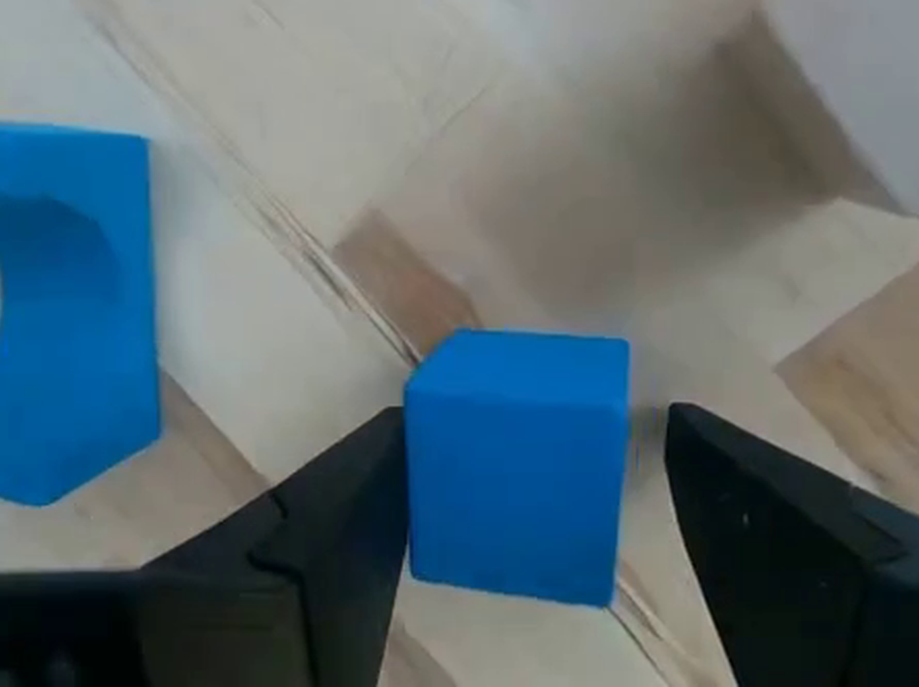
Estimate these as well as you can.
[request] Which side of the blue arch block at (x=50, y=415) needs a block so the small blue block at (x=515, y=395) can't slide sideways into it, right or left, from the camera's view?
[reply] right
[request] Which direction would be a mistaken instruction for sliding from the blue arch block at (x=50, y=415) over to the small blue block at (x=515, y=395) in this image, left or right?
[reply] left
